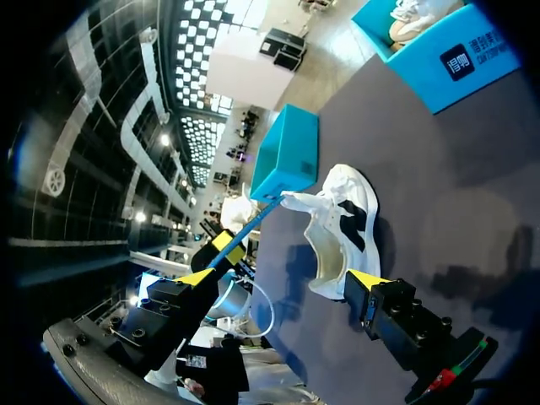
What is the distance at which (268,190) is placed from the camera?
2.266ft

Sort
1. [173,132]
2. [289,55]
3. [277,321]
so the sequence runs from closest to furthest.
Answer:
1. [277,321]
2. [289,55]
3. [173,132]

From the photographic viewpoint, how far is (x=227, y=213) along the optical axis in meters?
2.557

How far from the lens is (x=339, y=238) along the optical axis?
26.9 cm

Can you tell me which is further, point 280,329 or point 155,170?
point 155,170

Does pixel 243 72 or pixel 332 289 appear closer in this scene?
pixel 332 289

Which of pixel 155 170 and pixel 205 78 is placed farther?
pixel 155 170

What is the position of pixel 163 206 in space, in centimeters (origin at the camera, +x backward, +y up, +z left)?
(-690.9, 5.7, 549.2)

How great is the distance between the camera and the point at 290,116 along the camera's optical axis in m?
0.580

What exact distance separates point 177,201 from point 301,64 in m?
7.406

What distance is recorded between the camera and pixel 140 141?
4.639 meters

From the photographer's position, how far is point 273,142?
83.7 cm

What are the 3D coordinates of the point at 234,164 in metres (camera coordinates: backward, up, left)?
(-7.131, 1.787, 1.969)

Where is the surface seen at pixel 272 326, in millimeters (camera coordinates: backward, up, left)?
(-617, -491, 37)

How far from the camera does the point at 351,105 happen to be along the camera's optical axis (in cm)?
44.4

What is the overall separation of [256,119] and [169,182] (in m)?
4.921

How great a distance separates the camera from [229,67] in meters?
4.078

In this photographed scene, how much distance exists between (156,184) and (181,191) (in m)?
1.315

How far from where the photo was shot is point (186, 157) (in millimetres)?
7355

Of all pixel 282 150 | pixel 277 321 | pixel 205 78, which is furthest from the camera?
pixel 205 78

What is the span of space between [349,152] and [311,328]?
1.594 ft

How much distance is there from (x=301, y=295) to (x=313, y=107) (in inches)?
118.43

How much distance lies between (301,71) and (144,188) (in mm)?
7022
